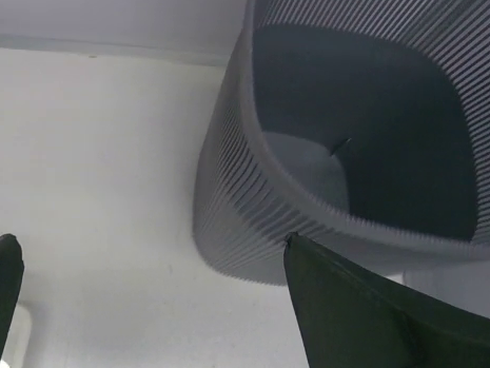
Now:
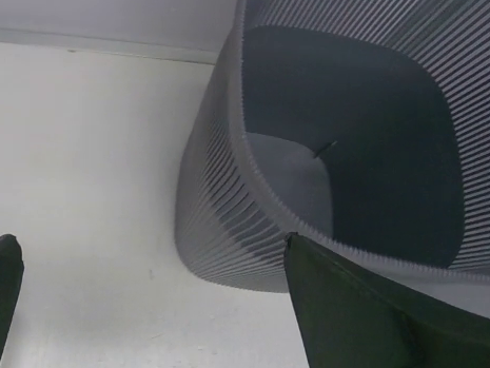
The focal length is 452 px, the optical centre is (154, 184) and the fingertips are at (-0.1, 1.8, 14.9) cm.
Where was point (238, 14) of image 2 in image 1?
[248, 12]
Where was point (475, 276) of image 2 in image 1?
out of view
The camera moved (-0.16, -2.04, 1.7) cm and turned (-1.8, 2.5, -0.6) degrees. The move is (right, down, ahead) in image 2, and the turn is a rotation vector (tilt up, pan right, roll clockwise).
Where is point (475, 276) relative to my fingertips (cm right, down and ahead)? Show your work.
Same point in image 1: out of view, so can't triangulate
Depth: about 26.0 cm
Right of the camera: about 18.8 cm
Down from the camera: about 5.5 cm
Offset = (right, down, depth) - fingertips = (18.8, 5.5, 26.0) - (-0.1, 1.8, 14.9) = (18.9, 3.7, 11.1) cm
Between the fingers? no
